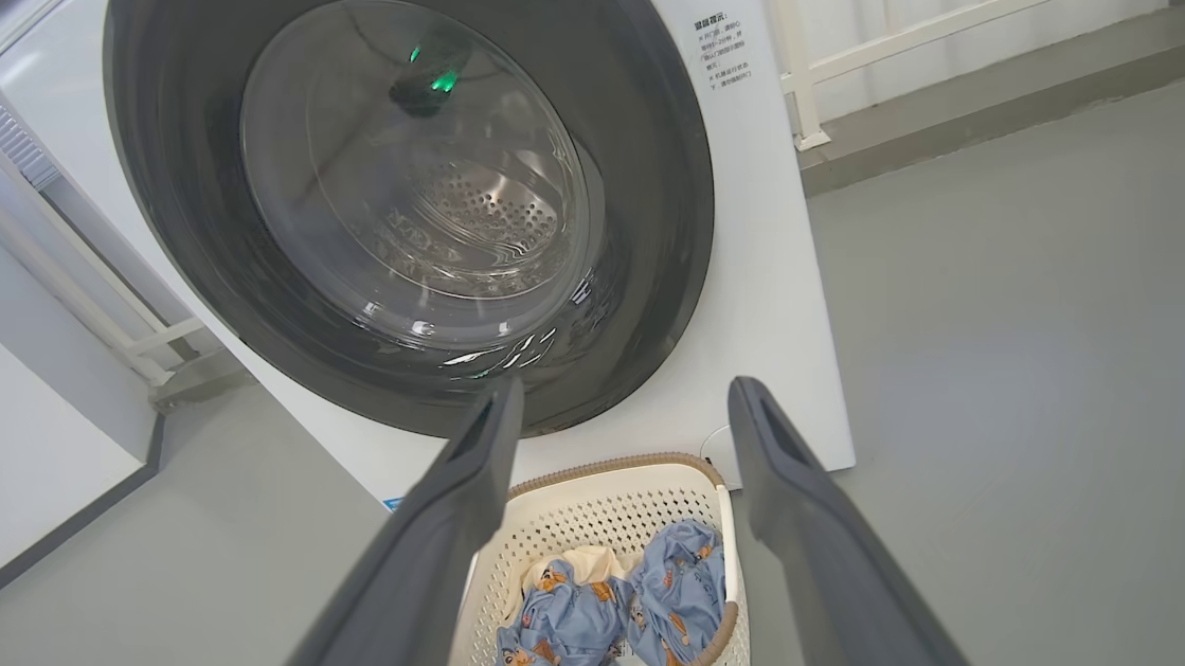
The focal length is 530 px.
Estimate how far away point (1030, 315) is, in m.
0.661
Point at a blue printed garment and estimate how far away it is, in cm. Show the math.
Location: (559, 645)
Edges: (516, 622), (622, 634)
Size in the image = √((622 - 516)² + (634 - 622)²) = 107 px
Real size ≈ 10.4 cm
Depth = focal length · real size / size in the image = 530 · 10.4 / 107 = 51.5 cm
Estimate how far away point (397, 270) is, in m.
0.512
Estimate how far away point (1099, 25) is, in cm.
111.5
